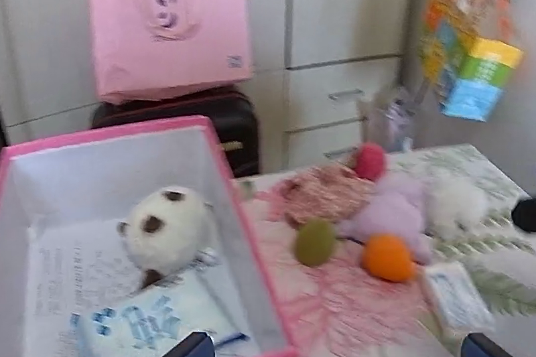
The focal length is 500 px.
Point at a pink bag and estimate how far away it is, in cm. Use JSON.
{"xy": [168, 27], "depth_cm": 89.4}
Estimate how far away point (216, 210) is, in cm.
44.9
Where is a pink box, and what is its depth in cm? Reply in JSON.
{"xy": [49, 254], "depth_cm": 44.4}
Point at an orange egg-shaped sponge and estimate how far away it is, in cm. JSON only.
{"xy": [388, 260], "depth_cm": 45.5}
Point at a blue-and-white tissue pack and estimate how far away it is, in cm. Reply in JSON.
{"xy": [139, 329], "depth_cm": 36.4}
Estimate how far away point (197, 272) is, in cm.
42.8
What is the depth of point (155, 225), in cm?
40.7
